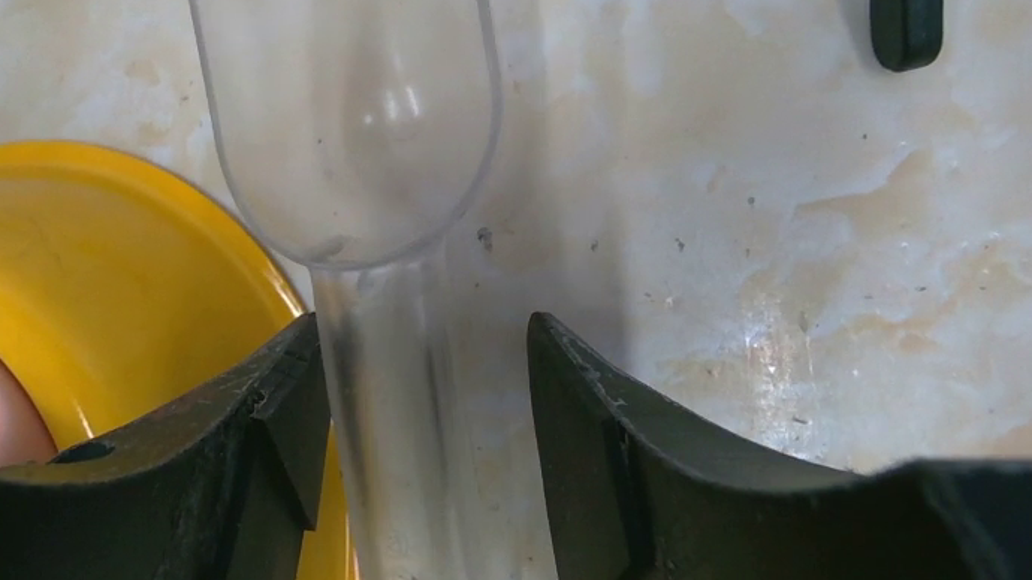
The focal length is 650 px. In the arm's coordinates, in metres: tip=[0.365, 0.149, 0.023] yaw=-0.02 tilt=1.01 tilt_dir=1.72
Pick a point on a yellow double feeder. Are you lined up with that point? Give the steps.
Yellow double feeder: at (36, 235)
Going straight down, the gripper lands at: (438, 328)
Error right in the image ≈ -0.087 m
Error up in the image ≈ 0.020 m
Image right, in the arm's axes = (cos(yaw), sin(yaw)) = (cos(-0.02), sin(-0.02)) = (1.000, -0.020)
Image up, in the arm's axes = (-sin(yaw), cos(yaw)) = (0.020, 1.000)
Move = error right · image right + error up · image up = -0.087 · (1.000, -0.020) + 0.020 · (0.020, 1.000) = (-0.087, 0.022) m
Target = tip + move = (0.365, 0.149) + (-0.087, 0.022) = (0.278, 0.171) m
Length of the move = √((-0.087)² + 0.022²) = 0.090 m
Lined up (within 0.02 m)? 0.090 ≥ 0.02, so no
